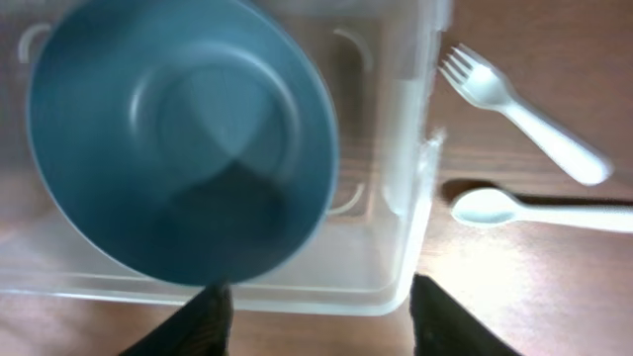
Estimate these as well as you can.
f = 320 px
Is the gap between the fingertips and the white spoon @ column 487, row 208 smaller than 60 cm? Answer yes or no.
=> yes
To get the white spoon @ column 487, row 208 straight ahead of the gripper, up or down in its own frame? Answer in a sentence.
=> Move down.
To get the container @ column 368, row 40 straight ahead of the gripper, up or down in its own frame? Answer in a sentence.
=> Shift up.
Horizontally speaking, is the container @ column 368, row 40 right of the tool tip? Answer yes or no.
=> yes
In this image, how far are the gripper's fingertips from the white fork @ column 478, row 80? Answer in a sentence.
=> It measures 21.3 cm.
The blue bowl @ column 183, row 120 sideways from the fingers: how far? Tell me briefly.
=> Roughly 9.7 cm to the left.
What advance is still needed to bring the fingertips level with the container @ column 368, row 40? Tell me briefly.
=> Around 18.2 cm to go.
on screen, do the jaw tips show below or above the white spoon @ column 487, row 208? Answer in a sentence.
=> The jaw tips appear below the white spoon @ column 487, row 208 in the photo.
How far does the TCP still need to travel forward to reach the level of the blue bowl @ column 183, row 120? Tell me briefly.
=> 15.9 cm from the fingertips.
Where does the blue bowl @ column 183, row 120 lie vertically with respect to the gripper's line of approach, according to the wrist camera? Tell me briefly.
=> Estimate: 1.1 cm up.
